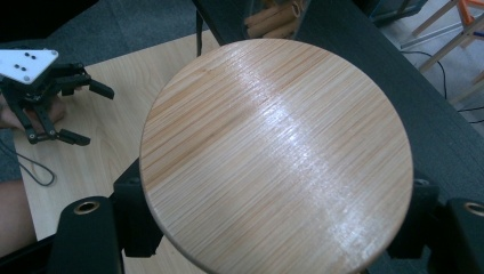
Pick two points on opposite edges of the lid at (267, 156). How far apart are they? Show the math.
Real size: about 7.6 cm
Edges: (140, 156), (411, 156)
Apparent size = 411 - 140 = 271 px
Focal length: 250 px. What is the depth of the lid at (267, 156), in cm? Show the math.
Distance from the camera = focal length * real size / apparent size = 250 * 7.6 / 271 = 7.0 cm
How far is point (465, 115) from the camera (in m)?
1.43
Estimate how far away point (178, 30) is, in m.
1.44
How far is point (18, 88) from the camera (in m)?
0.34
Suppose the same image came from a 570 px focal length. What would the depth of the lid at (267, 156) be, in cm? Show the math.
Distance from the camera = focal length * real size / apparent size = 570 * 7.6 / 271 = 16.0 cm
